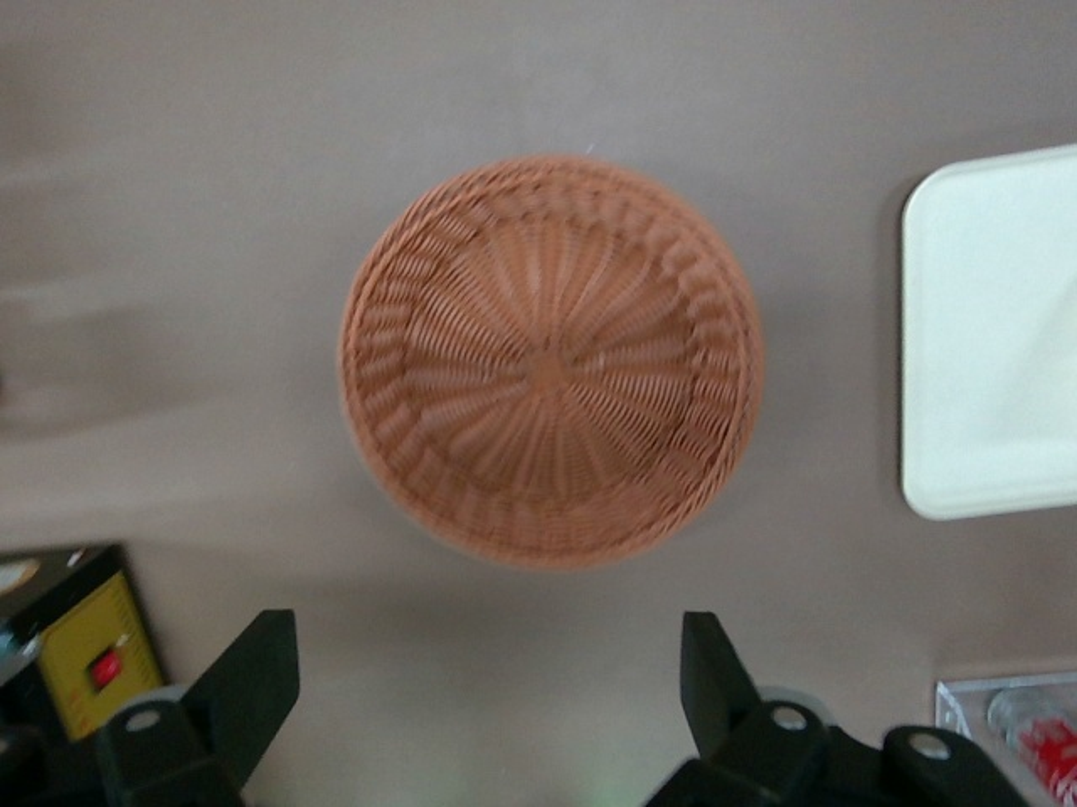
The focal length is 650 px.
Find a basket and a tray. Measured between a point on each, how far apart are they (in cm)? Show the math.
Basket: at (549, 360), depth ≈ 48.9 cm
Tray: at (993, 337), depth ≈ 48.0 cm
Gap in the image plane ≈ 32.9 cm
Depth gap = 48.9 - 48.0 = 0.9 cm
Distance = √(gap in the image plane² + depth gap²) = √(32.9² + 0.9²) = 32.9 cm
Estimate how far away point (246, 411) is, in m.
0.53
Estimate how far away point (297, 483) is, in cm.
54.5
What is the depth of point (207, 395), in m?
0.53
